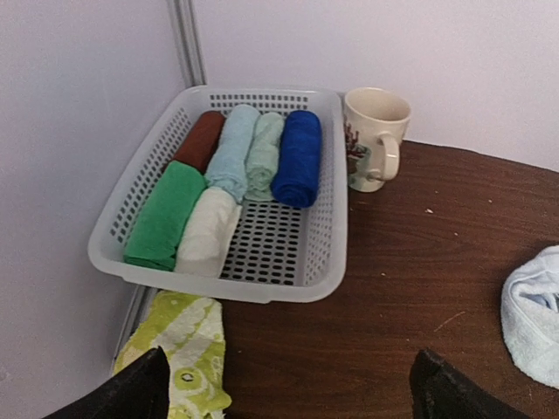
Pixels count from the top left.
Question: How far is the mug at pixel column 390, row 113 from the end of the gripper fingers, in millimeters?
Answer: 380 mm

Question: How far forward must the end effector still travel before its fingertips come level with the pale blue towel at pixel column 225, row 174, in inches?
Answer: 11.5 in

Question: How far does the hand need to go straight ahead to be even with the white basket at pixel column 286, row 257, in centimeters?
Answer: 25.2 cm

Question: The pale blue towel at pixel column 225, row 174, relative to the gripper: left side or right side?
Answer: Left

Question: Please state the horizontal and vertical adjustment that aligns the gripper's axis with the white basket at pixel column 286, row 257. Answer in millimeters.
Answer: Left by 5 mm, down by 109 mm

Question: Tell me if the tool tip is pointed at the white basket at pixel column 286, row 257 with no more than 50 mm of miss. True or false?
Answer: False

